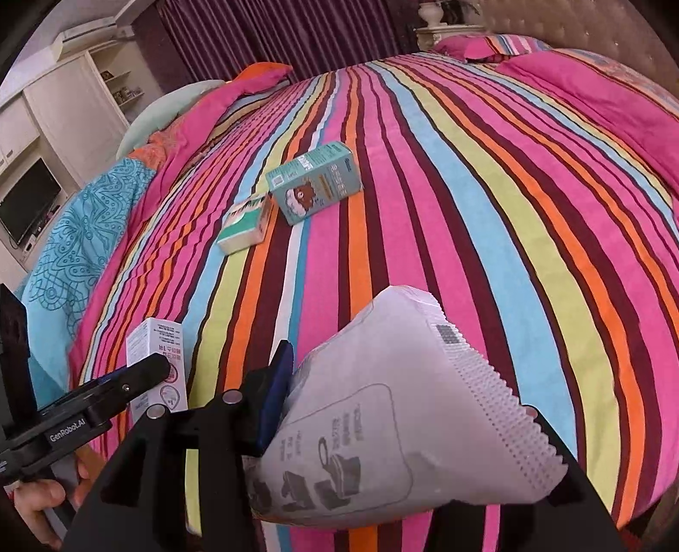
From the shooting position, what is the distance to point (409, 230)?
0.678 ft

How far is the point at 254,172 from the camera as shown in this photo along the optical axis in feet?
1.303

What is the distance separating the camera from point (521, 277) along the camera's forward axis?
0.148m

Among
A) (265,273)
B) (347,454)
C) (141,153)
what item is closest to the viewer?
(347,454)

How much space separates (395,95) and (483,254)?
1.504ft

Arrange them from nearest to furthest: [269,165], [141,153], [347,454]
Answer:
1. [347,454]
2. [269,165]
3. [141,153]

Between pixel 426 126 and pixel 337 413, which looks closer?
pixel 337 413

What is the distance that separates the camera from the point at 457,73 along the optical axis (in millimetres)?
504

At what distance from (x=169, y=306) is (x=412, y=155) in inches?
13.06

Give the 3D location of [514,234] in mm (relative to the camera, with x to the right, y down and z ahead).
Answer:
(134, -33, 170)

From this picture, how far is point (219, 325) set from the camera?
0.705 feet

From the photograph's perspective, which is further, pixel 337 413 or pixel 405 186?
pixel 405 186

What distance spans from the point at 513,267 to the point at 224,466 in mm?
190

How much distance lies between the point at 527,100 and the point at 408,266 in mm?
454

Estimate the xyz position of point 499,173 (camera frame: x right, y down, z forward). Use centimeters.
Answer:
(16.0, -10.4, 21.5)

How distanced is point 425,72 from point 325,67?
6.591ft

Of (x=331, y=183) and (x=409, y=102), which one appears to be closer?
(x=331, y=183)

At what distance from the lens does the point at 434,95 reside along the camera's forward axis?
395 mm

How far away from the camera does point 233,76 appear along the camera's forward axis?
195.8 cm

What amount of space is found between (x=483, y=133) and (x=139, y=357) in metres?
0.431

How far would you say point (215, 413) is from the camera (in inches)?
2.60

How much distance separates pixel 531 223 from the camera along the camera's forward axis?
6.64 inches

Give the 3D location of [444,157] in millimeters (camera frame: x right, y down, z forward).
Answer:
(116, -131, 255)
